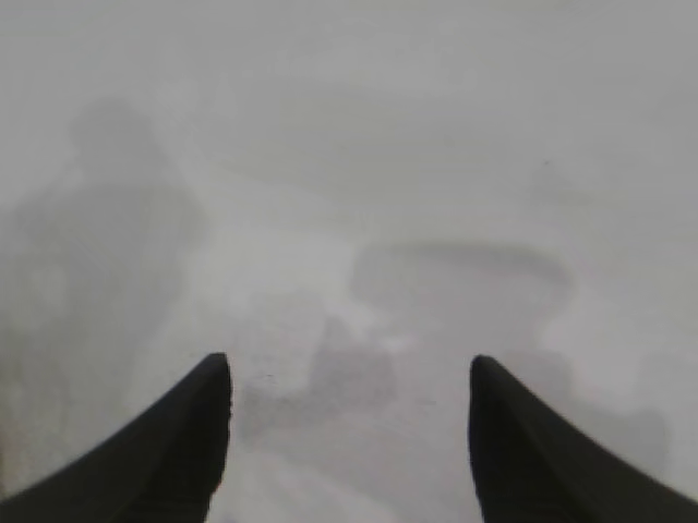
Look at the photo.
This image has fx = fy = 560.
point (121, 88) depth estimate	30cm
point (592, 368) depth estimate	23cm
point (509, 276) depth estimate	24cm
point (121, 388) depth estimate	27cm
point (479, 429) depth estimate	11cm
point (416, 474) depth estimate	24cm
